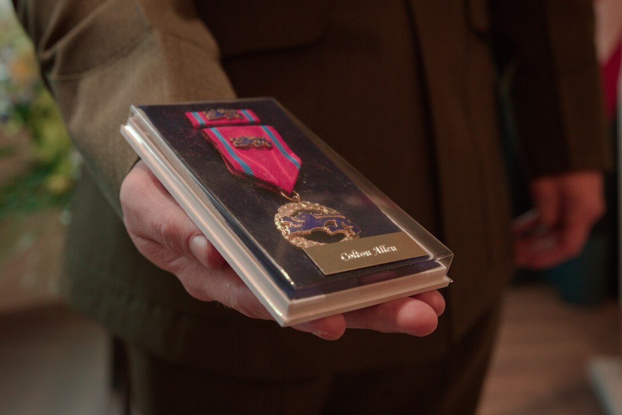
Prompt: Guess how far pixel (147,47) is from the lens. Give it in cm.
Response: Roughly 40.1 cm

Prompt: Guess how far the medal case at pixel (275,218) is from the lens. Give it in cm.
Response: Roughly 33.3 cm

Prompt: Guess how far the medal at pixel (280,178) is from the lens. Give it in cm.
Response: Roughly 35.6 cm

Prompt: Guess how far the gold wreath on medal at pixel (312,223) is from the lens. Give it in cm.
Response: Roughly 33.5 cm

